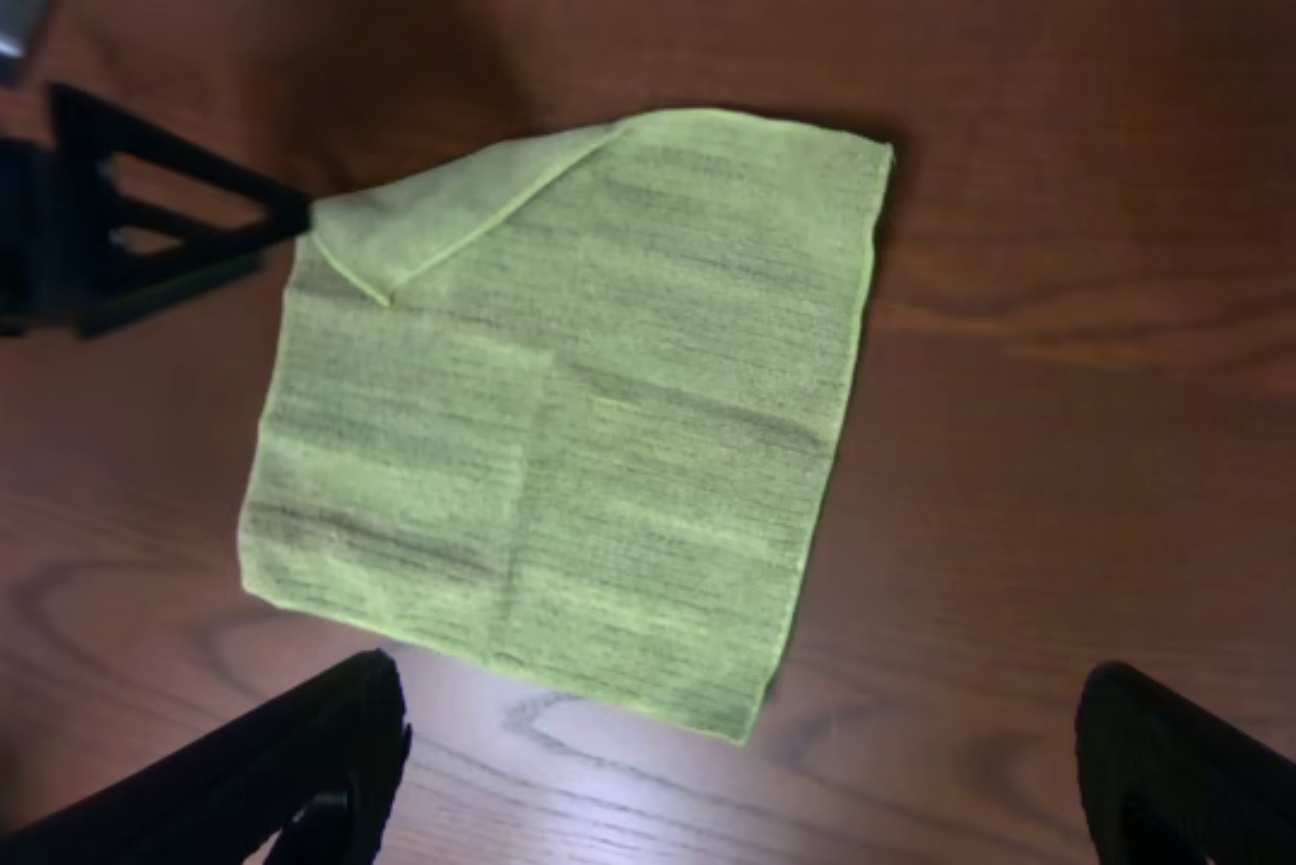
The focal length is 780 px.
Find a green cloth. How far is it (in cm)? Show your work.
Position in the image: (557, 401)
Edge pixels: (285, 306), (835, 449)
Apparent size = √((835 − 285)² + (449 − 306)²) = 568 px
Real size ≈ 30.6 cm
Distance from the camera = focal length × real size ÷ apparent size = 780 × 30.6 ÷ 568 = 42.0 cm
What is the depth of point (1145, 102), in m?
0.365
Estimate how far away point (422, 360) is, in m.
0.413
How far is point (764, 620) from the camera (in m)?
0.391
